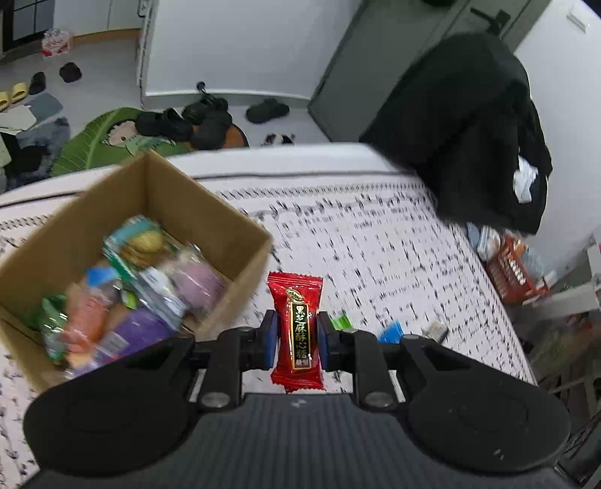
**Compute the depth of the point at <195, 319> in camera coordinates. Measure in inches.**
9.3 inches

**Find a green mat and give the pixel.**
<105, 143>

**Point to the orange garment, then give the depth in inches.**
not found

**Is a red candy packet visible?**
yes

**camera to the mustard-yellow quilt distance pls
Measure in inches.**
no mustard-yellow quilt in this image

